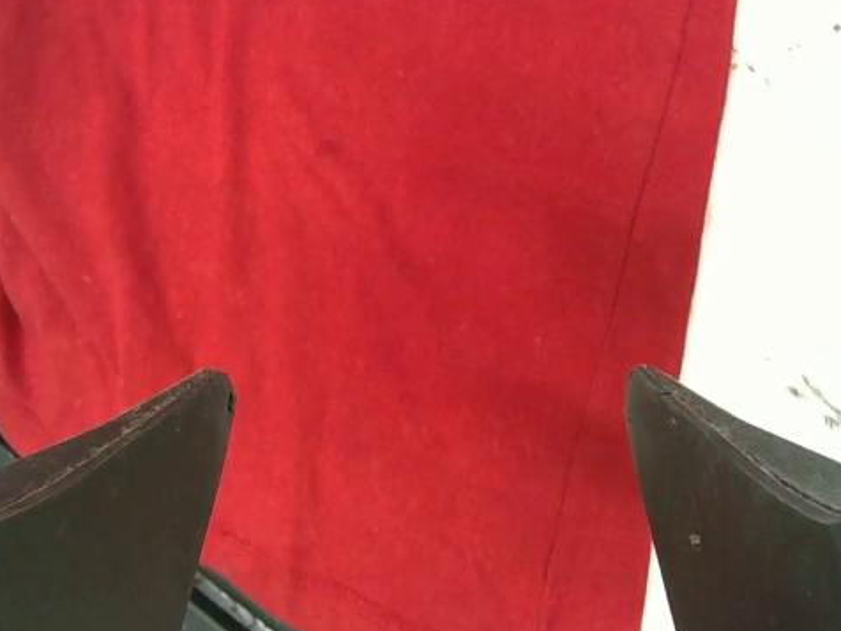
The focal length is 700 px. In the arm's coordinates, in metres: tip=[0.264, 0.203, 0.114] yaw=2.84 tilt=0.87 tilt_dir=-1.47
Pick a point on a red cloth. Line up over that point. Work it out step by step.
Red cloth: pixel (348, 138)
Where the gripper would land: (554, 327)
Gap right in the image ≈ -0.078 m
Gap up in the image ≈ 0.067 m
Image right, in the arm's axes = (cos(yaw), sin(yaw)) = (cos(2.84), sin(2.84)) = (-0.955, 0.297)
Image up, in the arm's axes = (-sin(yaw), cos(yaw)) = (-0.297, -0.955)
Move = gap right × image right + gap up × image up = -0.078 × (-0.955, 0.297) + 0.067 × (-0.297, -0.955) = (0.055, -0.087) m
Goal = tip + move = (0.264, 0.203) + (0.055, -0.087) = (0.319, 0.116) m
Distance to move = √(0.055² + (-0.087)²) = 0.103 m
Already lined up (within 0.02 m)? 0.103 ≥ 0.02, so no
